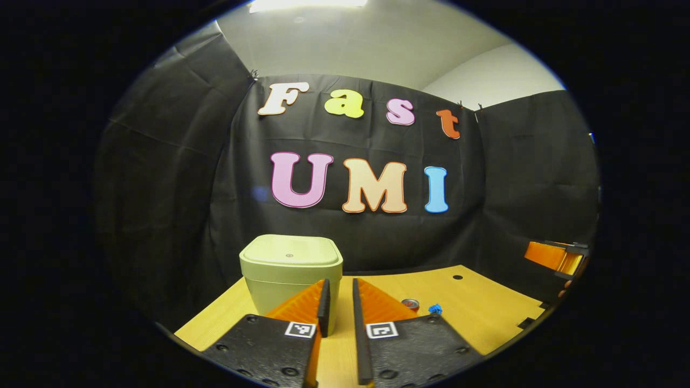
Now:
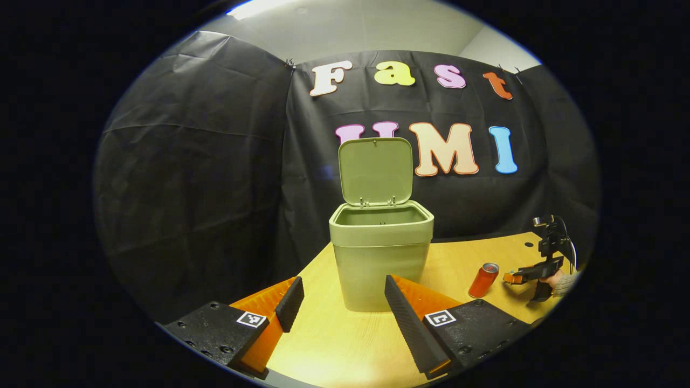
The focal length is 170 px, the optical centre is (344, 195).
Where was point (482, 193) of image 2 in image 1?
[409, 230]
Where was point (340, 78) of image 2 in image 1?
[292, 101]
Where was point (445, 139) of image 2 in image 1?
[377, 177]
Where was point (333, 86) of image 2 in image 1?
[282, 108]
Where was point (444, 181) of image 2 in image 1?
[370, 218]
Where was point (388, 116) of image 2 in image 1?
[326, 148]
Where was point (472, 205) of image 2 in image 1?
[398, 240]
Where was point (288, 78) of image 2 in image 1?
[245, 90]
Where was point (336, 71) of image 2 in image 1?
[291, 92]
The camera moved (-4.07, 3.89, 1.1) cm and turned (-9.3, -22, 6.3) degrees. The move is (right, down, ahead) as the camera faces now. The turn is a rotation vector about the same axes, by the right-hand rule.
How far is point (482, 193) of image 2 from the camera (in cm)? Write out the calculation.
In image 1: (409, 230)
Lens distortion: too large to triangulate
Depth ≈ 65.1 cm
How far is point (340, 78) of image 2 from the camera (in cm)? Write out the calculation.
In image 1: (292, 101)
Lens distortion: too large to triangulate
Depth ≈ 74.6 cm
